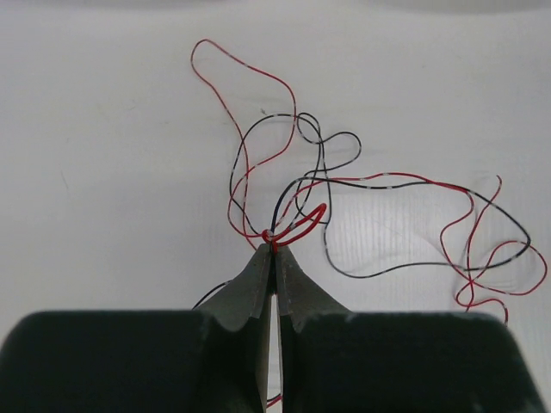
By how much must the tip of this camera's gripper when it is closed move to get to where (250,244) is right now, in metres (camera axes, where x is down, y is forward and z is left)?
(0.010, 0.129, 0.020)

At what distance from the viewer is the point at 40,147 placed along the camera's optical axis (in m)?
0.297

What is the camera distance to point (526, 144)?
0.263 m

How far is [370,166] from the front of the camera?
0.273 metres

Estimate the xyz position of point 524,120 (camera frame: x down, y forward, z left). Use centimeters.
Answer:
(-7.3, 26.4, -19.6)

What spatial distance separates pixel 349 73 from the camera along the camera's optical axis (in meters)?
0.277

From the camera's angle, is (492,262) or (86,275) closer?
(492,262)

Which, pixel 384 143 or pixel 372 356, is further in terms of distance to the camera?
pixel 384 143

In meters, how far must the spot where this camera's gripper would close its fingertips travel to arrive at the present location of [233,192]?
0.140

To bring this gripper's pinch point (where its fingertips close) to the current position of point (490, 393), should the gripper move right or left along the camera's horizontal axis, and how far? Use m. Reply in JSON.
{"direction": "right", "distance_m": 0.020}

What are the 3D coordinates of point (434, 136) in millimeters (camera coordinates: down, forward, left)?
(-61, 269, -126)

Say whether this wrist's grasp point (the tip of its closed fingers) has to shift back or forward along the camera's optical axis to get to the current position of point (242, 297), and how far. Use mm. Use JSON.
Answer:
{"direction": "back", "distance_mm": 63}

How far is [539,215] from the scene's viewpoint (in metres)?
0.261

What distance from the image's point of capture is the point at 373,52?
276mm

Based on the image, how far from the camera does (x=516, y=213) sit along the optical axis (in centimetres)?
26.2

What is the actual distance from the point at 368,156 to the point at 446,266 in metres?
0.106

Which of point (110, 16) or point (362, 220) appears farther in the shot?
point (110, 16)

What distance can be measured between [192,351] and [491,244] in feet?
0.953

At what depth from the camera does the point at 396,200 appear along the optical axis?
10.62 inches

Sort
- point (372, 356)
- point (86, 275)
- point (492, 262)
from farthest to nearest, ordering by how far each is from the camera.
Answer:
1. point (86, 275)
2. point (492, 262)
3. point (372, 356)

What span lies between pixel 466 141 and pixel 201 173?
0.711ft

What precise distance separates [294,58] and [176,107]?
4.26 inches

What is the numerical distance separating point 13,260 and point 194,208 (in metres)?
0.172

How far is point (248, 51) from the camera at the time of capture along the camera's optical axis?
0.285 meters

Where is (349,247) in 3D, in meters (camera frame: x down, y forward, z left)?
(0.028, 0.271, -0.057)

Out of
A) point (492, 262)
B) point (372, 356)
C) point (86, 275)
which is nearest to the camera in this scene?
point (372, 356)

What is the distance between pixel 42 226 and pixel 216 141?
17.2 cm
